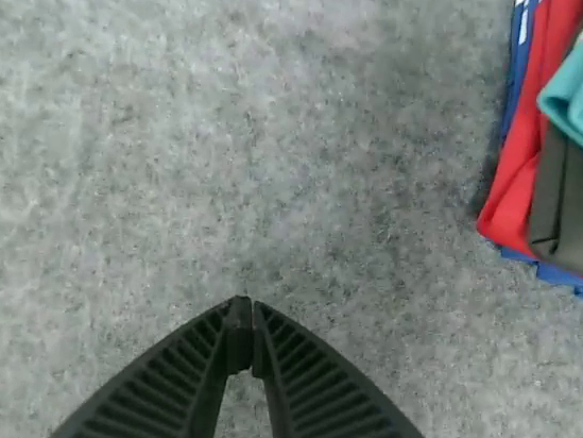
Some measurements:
please estimate depth for the point at column 207, row 4
=> The depth is 5.8 in.
Is the point at column 151, row 156 nearer to the camera than the point at column 410, row 132, or the other way round?
=> The closer one is the point at column 151, row 156.
what depth is the point at column 426, row 204 at
=> It's 6.3 in away.
Depth estimate for the point at column 251, row 125, please.
=> 5.8 in or so.
What is the range offset of the point at column 425, row 273 behind the point at column 97, row 351?
=> Estimated 1.0 in.
How far apart are the point at column 426, row 204 and the point at column 151, row 156 in real space, point to point?
=> That's roughly 3.5 in.
